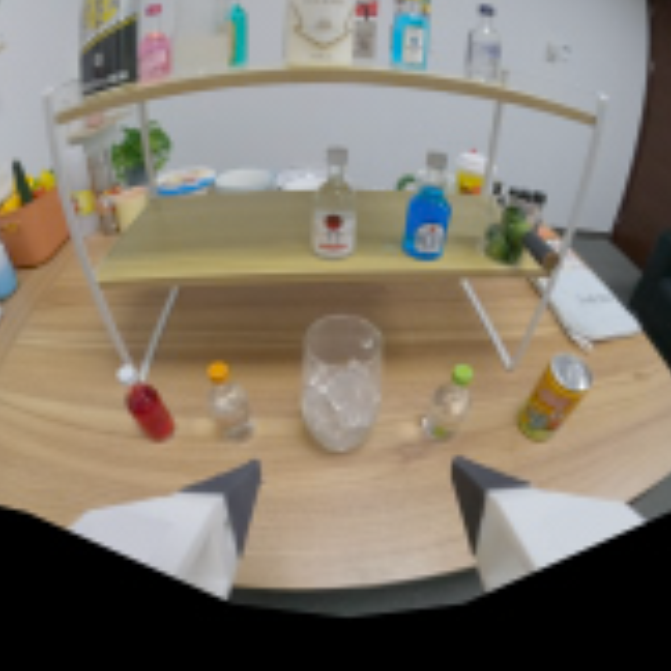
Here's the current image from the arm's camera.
Operator: what is distance of the surface at <457, 453> to the camera
I need it in cm. Tell me briefly.
Robot: Depth: 35.5 cm.
Operator: Estimate depth: the surface at <407, 391>. I need it in cm. Tell me briefly.
Robot: Roughly 41.7 cm from the viewpoint.
Operator: Estimate the distance between the camera and the surface at <267, 453>. I need it in cm. Tell me briefly.
Robot: Maybe 35.5 cm.
Operator: The surface at <354, 122> from the surface at <457, 453>, distance? I need it in cm. Tell me briefly.
Robot: Somewhere around 192.6 cm.
Operator: ok so the surface at <275, 221> and the surface at <354, 122>, which one is further away from the camera in this shot
Tell me briefly.
Robot: It would be the surface at <354, 122>.
Operator: Which of these two is further from the camera: the surface at <619, 89>, the surface at <490, 68>? Tell me briefly.
Robot: I'd go with the surface at <619, 89>.
